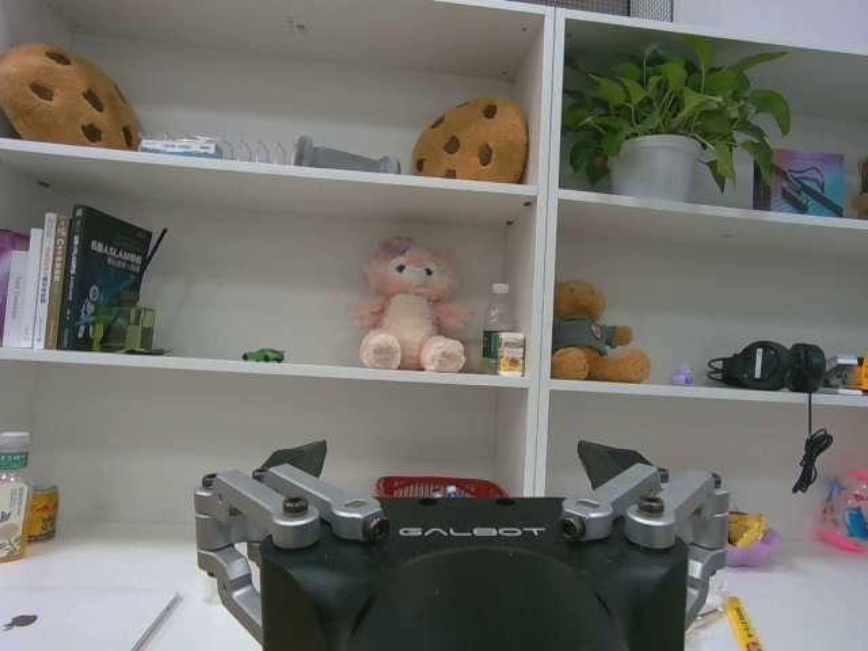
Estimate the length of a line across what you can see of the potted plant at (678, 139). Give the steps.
Actual size ~ 27.8 cm
Edge pixels: (670, 54), (684, 200)
Size in pixels = sqrt((684 - 670)**2 + (200 - 54)**2) = 147 px
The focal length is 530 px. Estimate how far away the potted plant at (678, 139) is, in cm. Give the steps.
Distance from the camera = focal length * actual size / size in pixels = 530 * 27.8 / 147 = 100.2 cm
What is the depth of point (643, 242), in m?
1.221
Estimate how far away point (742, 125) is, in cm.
102.6
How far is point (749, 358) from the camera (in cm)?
106.0
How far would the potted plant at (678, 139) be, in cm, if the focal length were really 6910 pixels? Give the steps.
Distance from the camera = focal length * actual size / size in pixels = 6910 * 27.8 / 147 = 1306.8 cm
